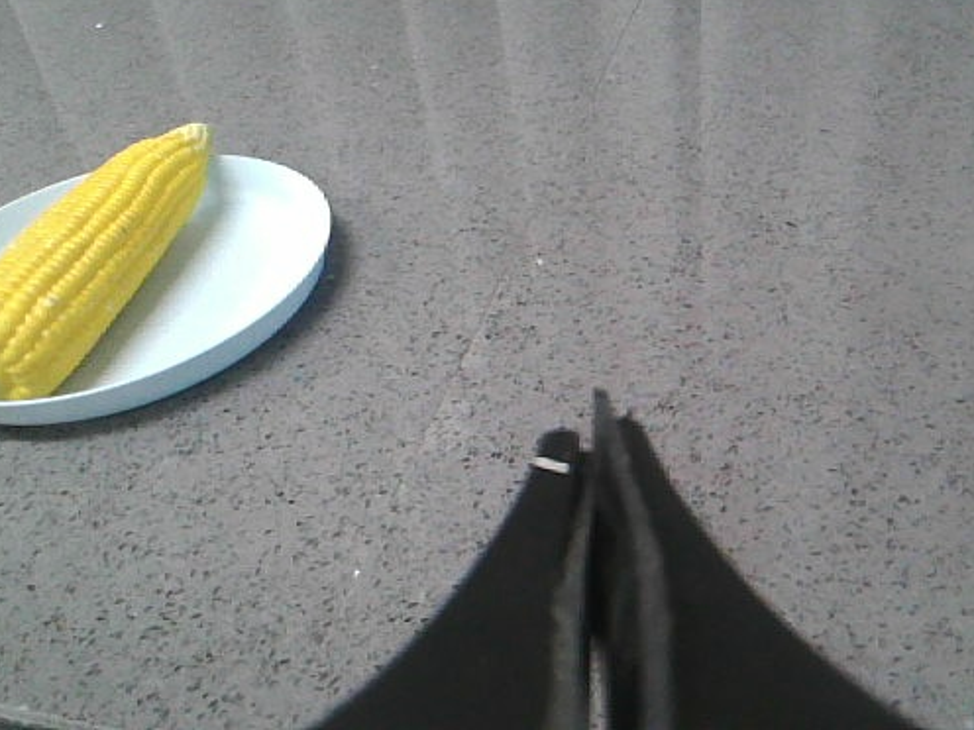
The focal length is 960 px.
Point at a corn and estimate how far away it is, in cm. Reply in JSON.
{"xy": [32, 312], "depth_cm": 36.4}
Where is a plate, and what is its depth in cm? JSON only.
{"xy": [242, 263], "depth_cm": 44.6}
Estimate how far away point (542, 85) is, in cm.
59.9
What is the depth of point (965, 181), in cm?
47.1
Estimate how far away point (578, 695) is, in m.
0.07
